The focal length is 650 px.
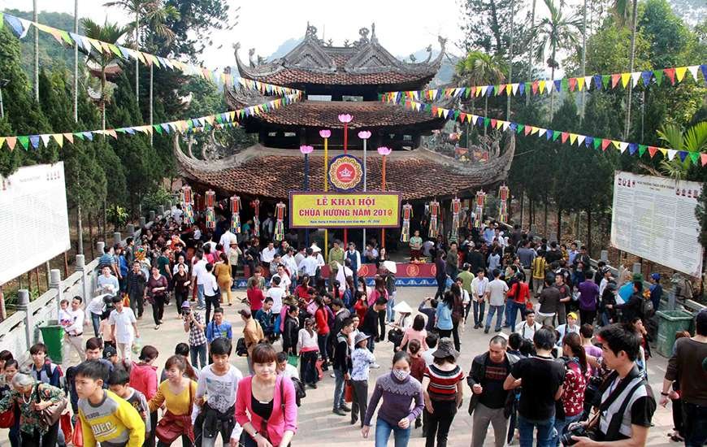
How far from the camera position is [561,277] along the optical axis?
12617 millimetres

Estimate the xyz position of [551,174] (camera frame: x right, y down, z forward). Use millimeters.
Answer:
(7284, -1810, 24016)

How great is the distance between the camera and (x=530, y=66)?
3350 centimetres

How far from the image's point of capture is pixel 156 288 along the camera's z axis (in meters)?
13.7

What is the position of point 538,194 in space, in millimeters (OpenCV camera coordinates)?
(7293, -1138, 25734)

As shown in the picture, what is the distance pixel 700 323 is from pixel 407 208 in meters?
13.4

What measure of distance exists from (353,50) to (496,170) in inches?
350

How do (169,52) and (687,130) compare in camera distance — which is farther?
(169,52)

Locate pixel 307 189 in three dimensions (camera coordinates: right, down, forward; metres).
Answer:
(-1.41, -1.03, 19.97)

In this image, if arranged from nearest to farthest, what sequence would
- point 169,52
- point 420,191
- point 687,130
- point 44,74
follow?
point 687,130
point 44,74
point 420,191
point 169,52

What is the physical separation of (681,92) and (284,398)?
27.9 meters

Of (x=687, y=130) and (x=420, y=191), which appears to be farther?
(x=420, y=191)

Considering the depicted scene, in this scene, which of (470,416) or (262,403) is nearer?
(262,403)

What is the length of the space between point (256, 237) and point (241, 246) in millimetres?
1465

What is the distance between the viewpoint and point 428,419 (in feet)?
22.6

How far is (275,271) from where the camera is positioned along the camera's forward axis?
15273mm

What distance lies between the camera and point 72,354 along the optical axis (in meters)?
12.1

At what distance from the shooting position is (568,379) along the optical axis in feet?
21.6

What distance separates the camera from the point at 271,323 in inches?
447

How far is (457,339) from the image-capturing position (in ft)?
39.1

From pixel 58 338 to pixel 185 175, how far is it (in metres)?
10.1

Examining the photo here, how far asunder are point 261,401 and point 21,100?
42.9 ft

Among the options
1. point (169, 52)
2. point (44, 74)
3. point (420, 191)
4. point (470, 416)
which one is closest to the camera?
point (470, 416)
